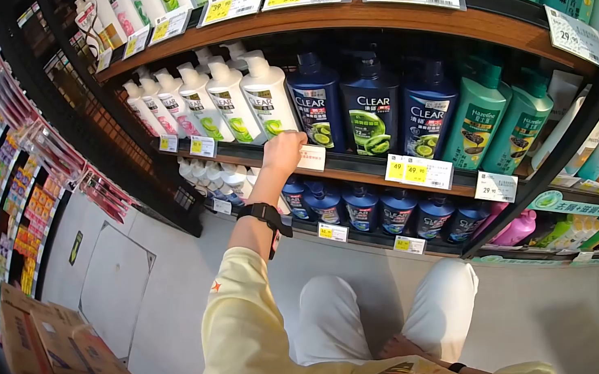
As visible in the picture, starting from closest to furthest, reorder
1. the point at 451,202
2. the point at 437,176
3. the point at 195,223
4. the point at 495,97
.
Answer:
the point at 495,97, the point at 437,176, the point at 451,202, the point at 195,223

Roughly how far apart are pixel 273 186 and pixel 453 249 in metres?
0.588

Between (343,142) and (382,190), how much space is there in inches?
6.43

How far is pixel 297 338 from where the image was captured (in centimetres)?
51.9

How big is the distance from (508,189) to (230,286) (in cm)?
48.3

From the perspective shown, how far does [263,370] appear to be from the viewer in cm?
17.6

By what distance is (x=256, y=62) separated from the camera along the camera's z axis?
38.3cm

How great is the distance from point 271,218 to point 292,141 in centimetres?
14.2

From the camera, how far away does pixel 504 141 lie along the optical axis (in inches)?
12.08

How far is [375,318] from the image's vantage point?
0.748 metres

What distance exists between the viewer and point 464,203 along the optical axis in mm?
505

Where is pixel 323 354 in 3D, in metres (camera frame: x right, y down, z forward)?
(0.041, 0.373, 0.461)

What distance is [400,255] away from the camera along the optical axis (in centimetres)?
76.9

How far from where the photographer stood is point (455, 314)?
39.0cm

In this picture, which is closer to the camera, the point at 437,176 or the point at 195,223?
the point at 437,176

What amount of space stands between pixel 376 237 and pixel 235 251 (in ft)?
1.810

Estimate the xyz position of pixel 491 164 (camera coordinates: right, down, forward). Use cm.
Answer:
(36.1, -3.9, 36.8)

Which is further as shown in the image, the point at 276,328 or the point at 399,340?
the point at 399,340

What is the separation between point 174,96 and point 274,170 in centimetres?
32.5

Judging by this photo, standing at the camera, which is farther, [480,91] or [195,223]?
[195,223]

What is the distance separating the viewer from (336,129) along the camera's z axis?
44.8 centimetres

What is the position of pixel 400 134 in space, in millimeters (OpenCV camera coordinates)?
(173, -90, 398)

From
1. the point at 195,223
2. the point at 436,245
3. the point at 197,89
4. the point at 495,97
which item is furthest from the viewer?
the point at 195,223
